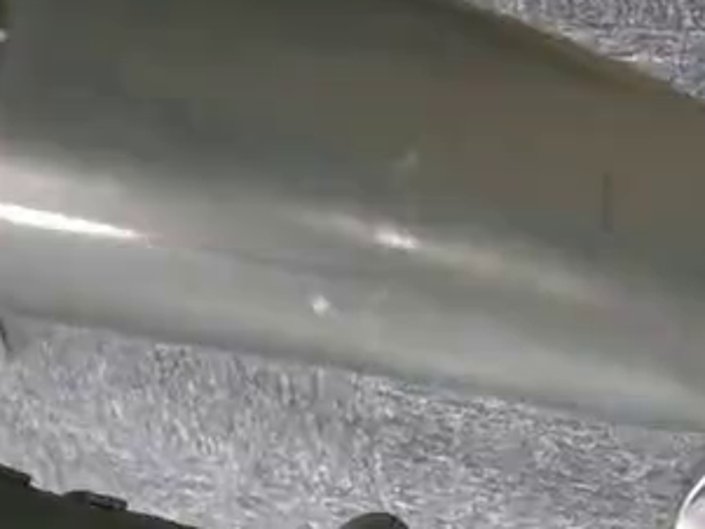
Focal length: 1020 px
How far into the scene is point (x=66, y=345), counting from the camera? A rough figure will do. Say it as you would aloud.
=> one hundred four centimetres
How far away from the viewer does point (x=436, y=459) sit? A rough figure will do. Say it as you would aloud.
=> eighty-six centimetres
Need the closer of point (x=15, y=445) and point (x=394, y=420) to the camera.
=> point (x=394, y=420)
